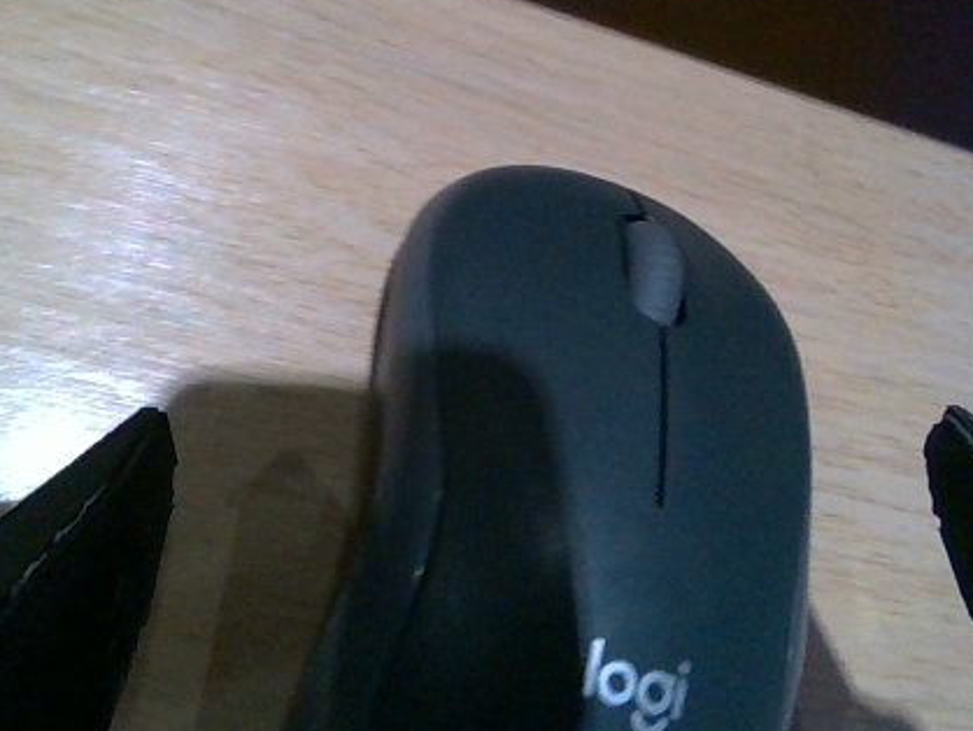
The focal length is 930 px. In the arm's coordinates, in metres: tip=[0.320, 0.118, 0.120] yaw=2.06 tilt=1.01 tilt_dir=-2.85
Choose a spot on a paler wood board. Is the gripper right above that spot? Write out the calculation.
Paler wood board: pixel (73, 133)
Going straight down, the gripper lands at: (538, 444)
Offset right in the picture ≈ -0.058 m
Offset up in the picture ≈ 0.043 m
Picture right, in the arm's axes = (cos(yaw), sin(yaw)) = (cos(2.06), sin(2.06)) = (-0.470, 0.883)
Picture up, in the arm's axes = (-sin(yaw), cos(yaw)) = (-0.883, -0.470)
Move = offset right × picture right + offset up × picture up = -0.058 × (-0.470, 0.883) + 0.043 × (-0.883, -0.470) = (-0.011, -0.071) m
Goal = tip + move = (0.320, 0.118) + (-0.011, -0.071) = (0.309, 0.047) m
Distance to move = √((-0.011)² + (-0.071)²) = 0.072 m
Lined up (within 0.02 m)? 0.072 ≥ 0.02, so no
